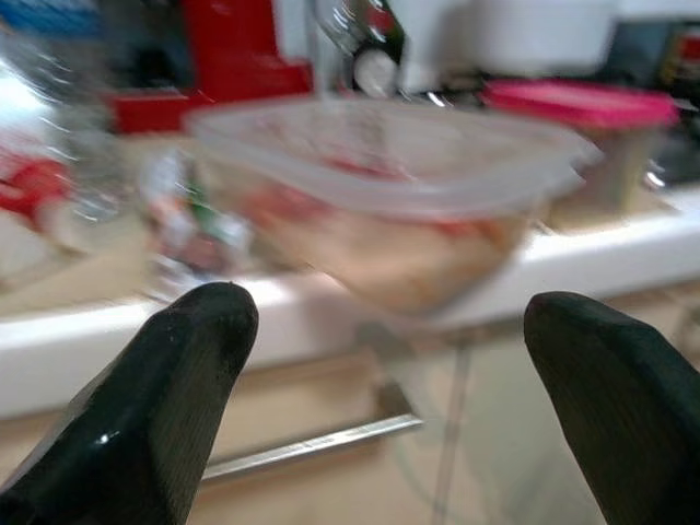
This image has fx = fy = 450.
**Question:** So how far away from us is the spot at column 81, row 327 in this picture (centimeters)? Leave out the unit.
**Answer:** 18.2

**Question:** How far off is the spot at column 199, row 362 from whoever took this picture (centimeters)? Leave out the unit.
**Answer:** 7.2

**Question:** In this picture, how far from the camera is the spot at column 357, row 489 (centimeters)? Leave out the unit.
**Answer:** 30.4

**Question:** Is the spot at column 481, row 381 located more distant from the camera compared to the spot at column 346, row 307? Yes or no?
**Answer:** Yes

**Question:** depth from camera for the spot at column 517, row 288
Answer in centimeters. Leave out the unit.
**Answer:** 24.1

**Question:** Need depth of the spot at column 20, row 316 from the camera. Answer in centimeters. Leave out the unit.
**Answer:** 18.6

